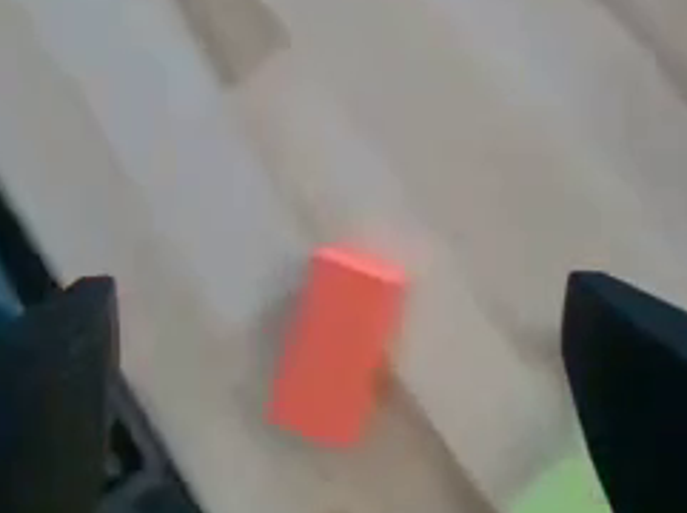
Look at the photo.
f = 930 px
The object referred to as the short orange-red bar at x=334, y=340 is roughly 67 mm long.
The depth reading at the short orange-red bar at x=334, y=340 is 309 mm.
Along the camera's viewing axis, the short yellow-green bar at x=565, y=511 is 275 mm out.
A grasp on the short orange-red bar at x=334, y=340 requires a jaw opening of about 33 mm.
